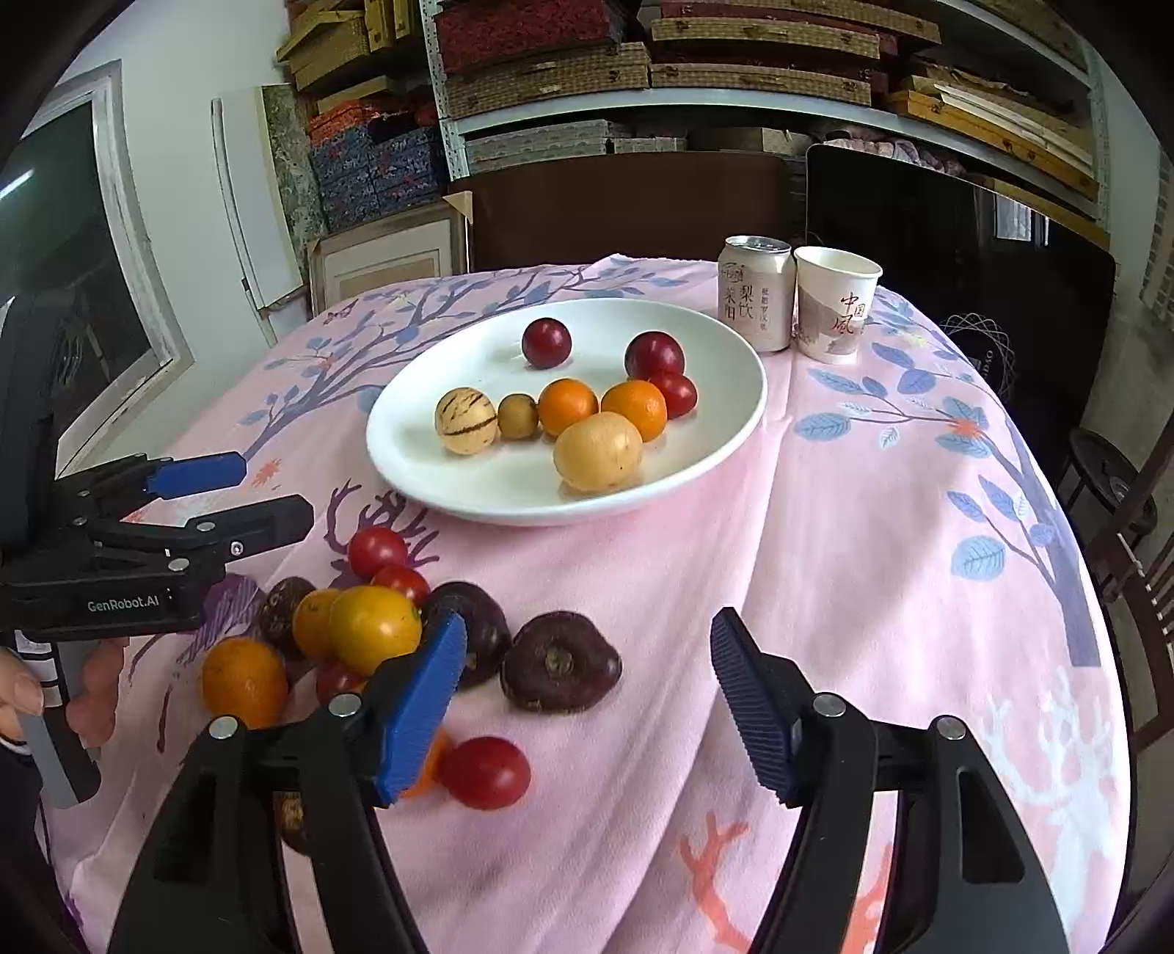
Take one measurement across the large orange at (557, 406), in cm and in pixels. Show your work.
True size ≈ 3.4 cm
Edge pixels: (539, 418), (589, 387)
Size in the image = √((589 - 539)² + (418 - 387)²) = 59 px
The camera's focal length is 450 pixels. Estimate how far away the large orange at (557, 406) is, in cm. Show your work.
Depth = focal length × true size / size in the image = 450 × 3.4 / 59 = 25.9 cm
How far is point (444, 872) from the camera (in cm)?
11.6
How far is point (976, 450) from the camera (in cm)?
21.0
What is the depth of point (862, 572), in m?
0.181
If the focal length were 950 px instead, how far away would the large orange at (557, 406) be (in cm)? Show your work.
Depth = focal length × true size / size in the image = 950 × 3.4 / 59 = 54.7 cm
